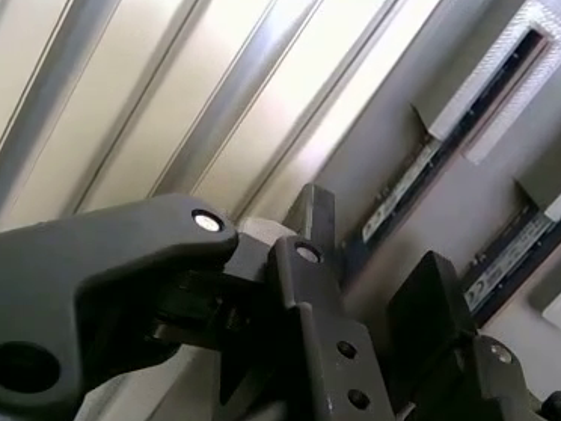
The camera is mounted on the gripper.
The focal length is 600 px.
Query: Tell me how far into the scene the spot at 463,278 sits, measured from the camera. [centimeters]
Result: 17.1 centimeters
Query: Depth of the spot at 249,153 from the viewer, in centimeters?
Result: 16.8 centimeters
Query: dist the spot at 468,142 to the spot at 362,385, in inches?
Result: 2.8 inches
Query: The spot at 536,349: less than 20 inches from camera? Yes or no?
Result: yes
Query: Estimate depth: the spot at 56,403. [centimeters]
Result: 6.2 centimeters
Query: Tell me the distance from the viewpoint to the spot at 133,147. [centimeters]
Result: 17.1 centimeters
